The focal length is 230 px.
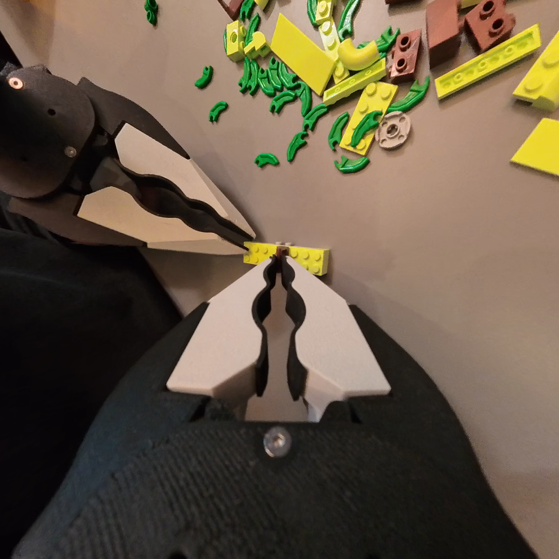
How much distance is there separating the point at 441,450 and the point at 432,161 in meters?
0.122

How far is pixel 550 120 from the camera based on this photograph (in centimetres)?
9.1

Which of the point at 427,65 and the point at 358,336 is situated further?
the point at 427,65

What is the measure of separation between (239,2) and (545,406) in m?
0.283

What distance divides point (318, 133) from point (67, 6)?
350 mm

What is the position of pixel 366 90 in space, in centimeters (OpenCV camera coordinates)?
(4.5, -9.7, 12.0)

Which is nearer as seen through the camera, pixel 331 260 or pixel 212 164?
pixel 331 260

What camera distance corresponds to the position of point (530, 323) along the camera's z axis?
0.108 meters

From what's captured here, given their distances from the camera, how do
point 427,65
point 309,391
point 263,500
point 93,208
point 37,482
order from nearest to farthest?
point 263,500 < point 309,391 < point 427,65 < point 93,208 < point 37,482

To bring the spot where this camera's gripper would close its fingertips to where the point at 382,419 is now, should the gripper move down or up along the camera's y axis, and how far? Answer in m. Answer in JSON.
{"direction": "down", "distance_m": 0.049}

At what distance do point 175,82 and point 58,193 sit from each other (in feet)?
0.445

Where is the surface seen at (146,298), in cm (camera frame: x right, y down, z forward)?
(-14.5, 2.1, 25.5)

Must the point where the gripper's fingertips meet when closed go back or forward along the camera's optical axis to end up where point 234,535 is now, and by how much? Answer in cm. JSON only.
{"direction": "back", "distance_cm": 11.4}

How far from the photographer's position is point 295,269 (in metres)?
0.117

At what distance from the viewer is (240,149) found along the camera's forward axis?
0.572ft

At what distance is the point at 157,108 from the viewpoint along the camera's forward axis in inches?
8.39

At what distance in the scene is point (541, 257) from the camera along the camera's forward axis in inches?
4.01

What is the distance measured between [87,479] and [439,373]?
0.154m

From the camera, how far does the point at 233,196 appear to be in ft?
0.611

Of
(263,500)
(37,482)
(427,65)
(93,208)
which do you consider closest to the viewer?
(263,500)

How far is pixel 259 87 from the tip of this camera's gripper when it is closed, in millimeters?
115

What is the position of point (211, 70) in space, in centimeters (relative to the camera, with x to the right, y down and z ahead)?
(-5.0, -15.4, 17.3)

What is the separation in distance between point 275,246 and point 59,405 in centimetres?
21.4

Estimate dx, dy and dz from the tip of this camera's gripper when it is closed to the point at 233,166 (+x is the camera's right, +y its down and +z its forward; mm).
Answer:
(-35, -72, 28)

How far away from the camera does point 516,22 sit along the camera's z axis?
93 mm

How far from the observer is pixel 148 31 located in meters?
0.201

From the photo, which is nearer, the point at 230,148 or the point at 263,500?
the point at 263,500
